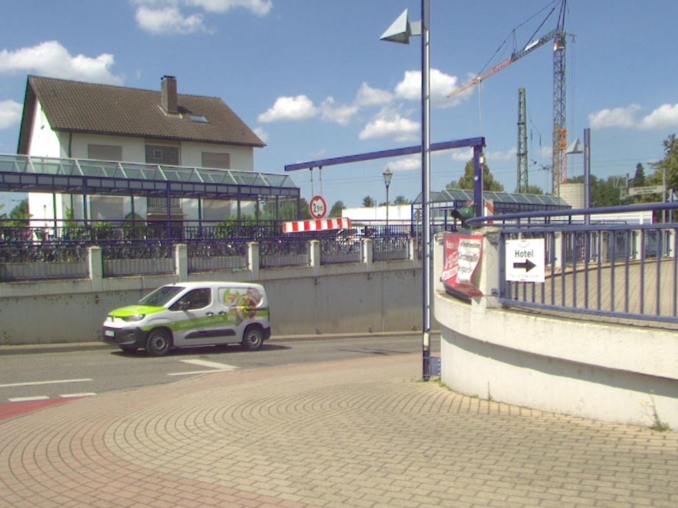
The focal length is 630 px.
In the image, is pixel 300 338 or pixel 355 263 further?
pixel 355 263

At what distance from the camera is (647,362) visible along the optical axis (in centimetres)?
502

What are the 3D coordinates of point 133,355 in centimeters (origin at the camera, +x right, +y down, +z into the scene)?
(-505, 238, 1533)

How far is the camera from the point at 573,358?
18.3 ft

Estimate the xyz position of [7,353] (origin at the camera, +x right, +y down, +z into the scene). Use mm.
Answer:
(-7925, 2282, 14892)

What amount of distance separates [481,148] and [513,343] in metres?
7.43

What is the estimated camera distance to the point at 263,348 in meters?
17.3

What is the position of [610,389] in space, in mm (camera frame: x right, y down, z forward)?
(2309, 1109, 5393)

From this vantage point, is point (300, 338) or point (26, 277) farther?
point (300, 338)

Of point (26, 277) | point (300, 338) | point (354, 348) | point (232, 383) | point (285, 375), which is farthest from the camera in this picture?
point (300, 338)

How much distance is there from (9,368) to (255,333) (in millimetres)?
6452

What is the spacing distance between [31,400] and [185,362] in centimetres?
549

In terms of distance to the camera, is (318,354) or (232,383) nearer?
(232,383)

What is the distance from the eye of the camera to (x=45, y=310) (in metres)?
16.0

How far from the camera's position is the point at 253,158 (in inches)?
1594

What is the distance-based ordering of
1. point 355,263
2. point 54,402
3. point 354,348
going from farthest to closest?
point 355,263 > point 354,348 > point 54,402

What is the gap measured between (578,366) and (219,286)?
39.7 feet

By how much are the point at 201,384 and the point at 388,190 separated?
75.7ft

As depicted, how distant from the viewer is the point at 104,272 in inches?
668

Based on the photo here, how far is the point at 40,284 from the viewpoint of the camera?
15.8m

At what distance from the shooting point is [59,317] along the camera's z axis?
16244 millimetres

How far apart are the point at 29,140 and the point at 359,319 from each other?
30.8 m

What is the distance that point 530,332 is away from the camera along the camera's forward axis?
607 centimetres
